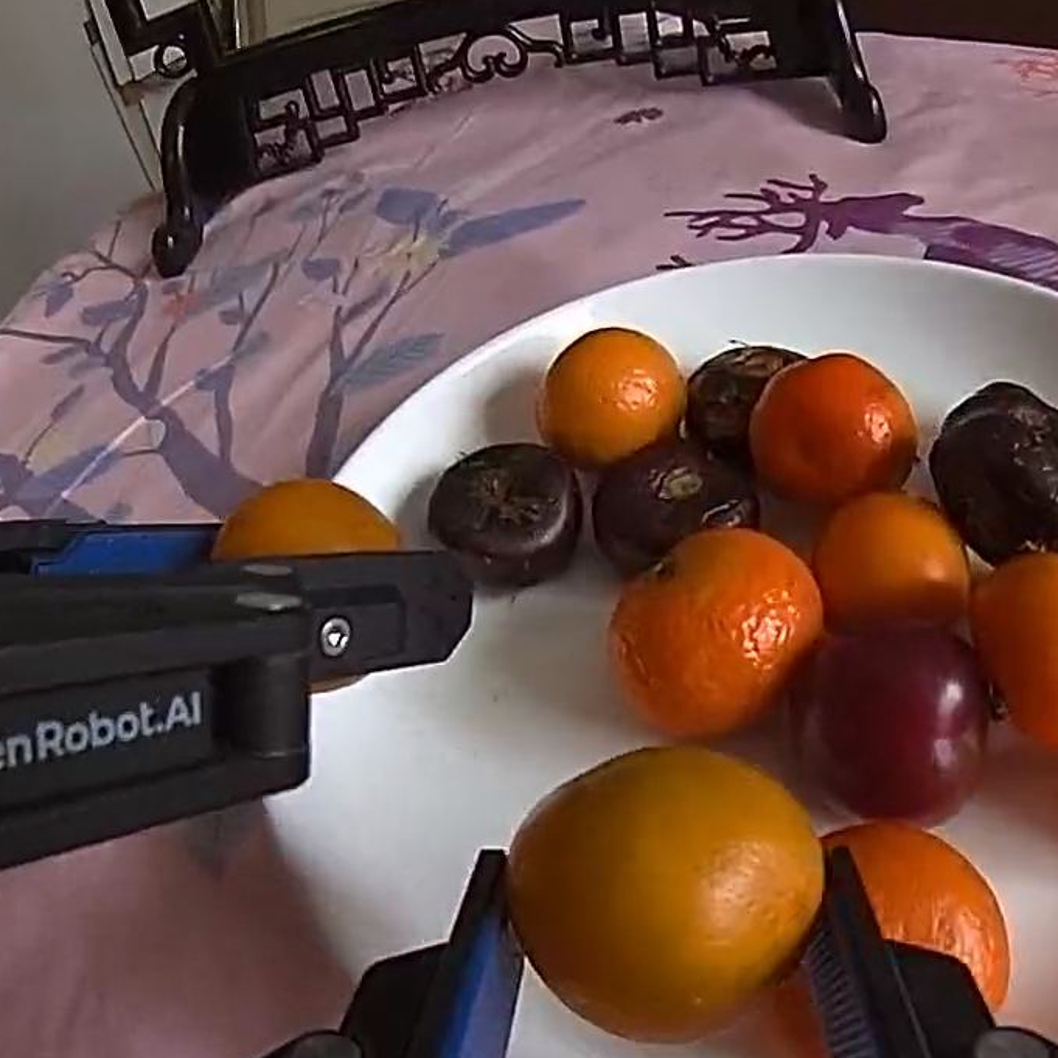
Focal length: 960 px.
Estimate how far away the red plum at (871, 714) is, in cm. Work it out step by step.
True size ≈ 3.7 cm
Endpoints: (792, 699), (987, 736)
Size in the image = √((987 − 792)² + (736 − 699)²) = 198 px
Distance from the camera = focal length × true size ÷ size in the image = 960 × 3.7 ÷ 198 = 17.9 cm
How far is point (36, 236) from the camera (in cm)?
106.7
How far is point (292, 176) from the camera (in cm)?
48.0
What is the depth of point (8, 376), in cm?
39.9
